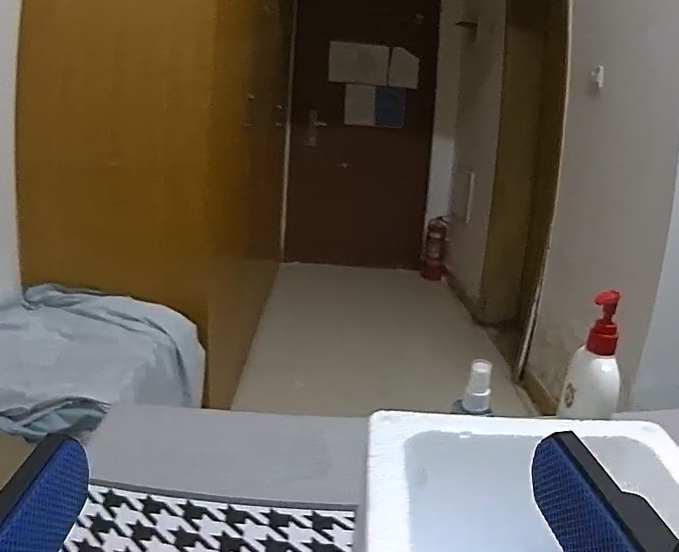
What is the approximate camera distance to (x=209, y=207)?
1.411m

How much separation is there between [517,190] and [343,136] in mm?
1485

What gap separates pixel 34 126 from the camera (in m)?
1.294

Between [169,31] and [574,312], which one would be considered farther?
[574,312]

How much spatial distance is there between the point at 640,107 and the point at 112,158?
156.7 cm

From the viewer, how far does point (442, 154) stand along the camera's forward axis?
383.5cm

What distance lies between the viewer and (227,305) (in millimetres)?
1813

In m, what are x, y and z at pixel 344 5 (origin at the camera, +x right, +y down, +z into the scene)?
(0.054, -1.935, 3.531)

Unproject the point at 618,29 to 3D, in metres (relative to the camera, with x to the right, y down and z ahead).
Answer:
(0.964, -0.837, 1.530)

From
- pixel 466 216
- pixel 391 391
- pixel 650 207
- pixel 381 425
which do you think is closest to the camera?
pixel 381 425

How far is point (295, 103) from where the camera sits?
12.213ft

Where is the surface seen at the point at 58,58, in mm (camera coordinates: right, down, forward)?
(-761, -599, 1244)

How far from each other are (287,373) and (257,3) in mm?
1544

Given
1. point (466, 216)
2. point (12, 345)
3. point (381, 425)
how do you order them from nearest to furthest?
point (381, 425), point (12, 345), point (466, 216)

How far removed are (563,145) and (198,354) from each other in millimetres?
1619

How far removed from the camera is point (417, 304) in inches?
130.24

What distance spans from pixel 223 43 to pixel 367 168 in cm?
254.7

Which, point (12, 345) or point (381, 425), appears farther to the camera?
point (12, 345)

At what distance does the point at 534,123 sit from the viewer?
265.1 cm

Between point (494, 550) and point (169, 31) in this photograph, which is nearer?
point (494, 550)

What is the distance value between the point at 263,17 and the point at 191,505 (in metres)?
2.127

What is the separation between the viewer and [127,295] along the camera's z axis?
144.3 cm

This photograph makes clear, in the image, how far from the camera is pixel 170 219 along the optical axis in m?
1.384
